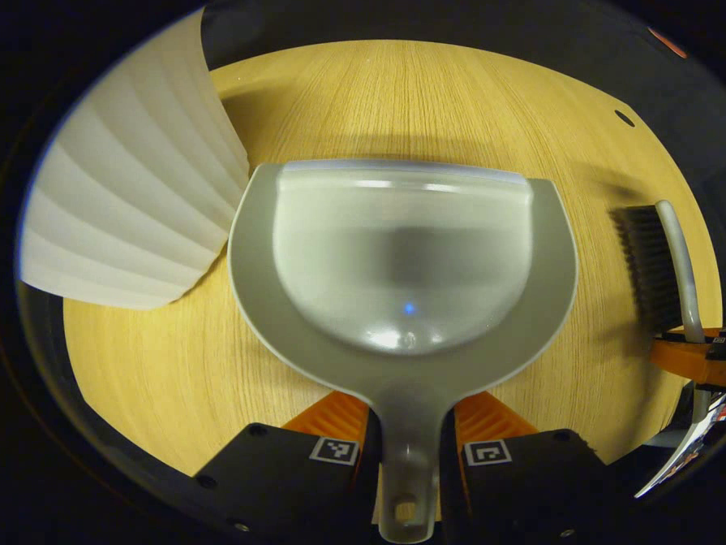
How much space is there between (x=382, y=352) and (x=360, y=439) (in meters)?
0.059

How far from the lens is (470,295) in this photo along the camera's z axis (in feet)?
0.434

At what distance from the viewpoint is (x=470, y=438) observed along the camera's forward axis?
0.070 metres

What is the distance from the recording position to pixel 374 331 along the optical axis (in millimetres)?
135

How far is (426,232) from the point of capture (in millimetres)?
140

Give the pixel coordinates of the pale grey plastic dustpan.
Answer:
(404, 257)

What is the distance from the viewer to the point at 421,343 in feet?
0.426

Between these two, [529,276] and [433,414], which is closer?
[433,414]

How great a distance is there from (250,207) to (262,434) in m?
0.129

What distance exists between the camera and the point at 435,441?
8.3 centimetres

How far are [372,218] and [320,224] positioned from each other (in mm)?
31

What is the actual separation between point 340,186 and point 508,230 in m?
0.106

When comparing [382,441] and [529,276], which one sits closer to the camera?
[382,441]

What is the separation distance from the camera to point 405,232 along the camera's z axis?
0.142 metres

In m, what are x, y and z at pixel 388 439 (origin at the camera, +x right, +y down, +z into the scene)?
(0.007, 0.079, 0.087)

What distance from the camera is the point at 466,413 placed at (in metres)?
0.086

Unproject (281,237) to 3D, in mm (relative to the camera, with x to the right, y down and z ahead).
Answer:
(-50, -23, 151)
